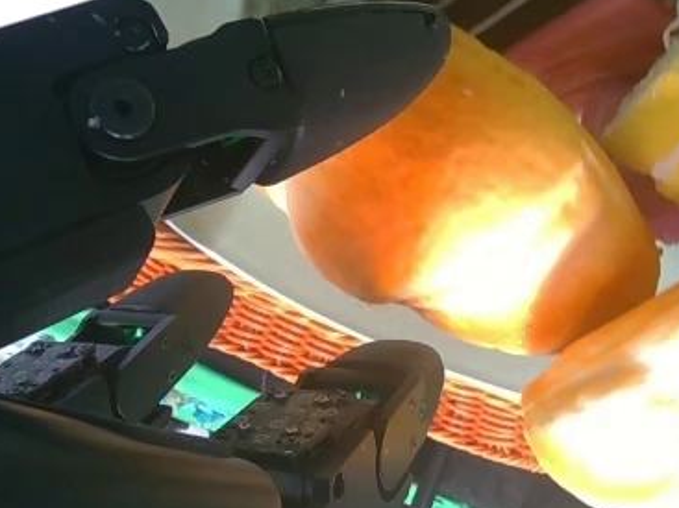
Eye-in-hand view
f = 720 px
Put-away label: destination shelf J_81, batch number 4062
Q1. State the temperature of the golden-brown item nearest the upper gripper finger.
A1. I can't tell its temperature from a photo.

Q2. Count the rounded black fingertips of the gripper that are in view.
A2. Three fingertips

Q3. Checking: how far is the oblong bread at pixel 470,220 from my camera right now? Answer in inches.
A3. 4.8 inches.

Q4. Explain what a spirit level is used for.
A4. A spirit level is used to check whether a surface is perfectly horizontal or vertical.

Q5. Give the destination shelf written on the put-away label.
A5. Shelf J_81

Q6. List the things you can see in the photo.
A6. Black gripper fingers, rounded golden-brown items that look like bread, a pale surface with an orange woven rim, and something yellow at the upper right.

